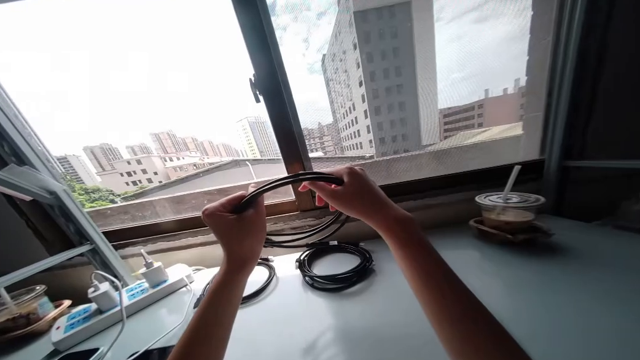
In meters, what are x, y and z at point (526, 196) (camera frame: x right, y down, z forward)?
(0.414, 0.046, 0.419)

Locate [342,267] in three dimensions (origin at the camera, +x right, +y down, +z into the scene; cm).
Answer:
(5.0, 26.1, 41.6)

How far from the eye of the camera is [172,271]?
0.435m

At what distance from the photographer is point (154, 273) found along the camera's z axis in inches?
14.79

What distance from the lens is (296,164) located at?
1.652 feet

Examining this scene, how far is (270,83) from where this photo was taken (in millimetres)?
473

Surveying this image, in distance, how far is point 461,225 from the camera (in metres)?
0.481

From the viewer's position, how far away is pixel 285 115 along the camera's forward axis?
0.490 meters

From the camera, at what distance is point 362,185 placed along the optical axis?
0.209 m

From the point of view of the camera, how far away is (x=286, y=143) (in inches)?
19.50

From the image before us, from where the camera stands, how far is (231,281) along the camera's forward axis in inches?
6.53
